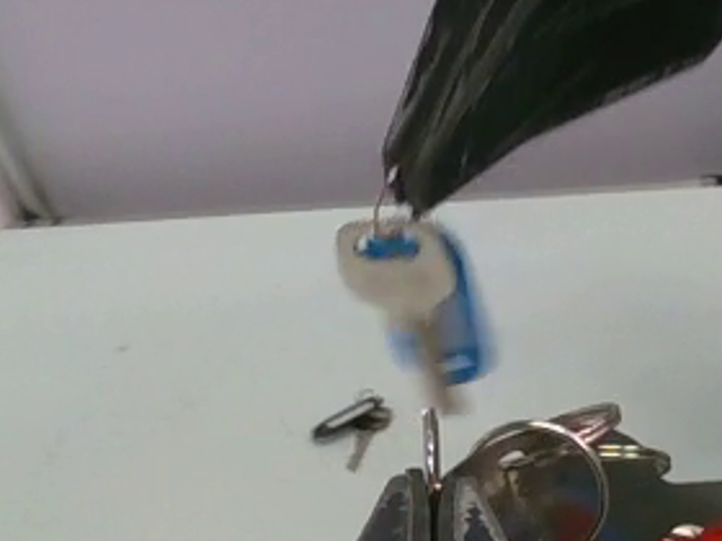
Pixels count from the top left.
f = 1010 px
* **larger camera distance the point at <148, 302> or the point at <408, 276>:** The point at <148, 302>
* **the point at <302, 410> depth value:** 65.0cm
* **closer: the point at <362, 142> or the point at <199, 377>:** The point at <199, 377>
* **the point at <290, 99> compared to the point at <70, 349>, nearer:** The point at <70, 349>
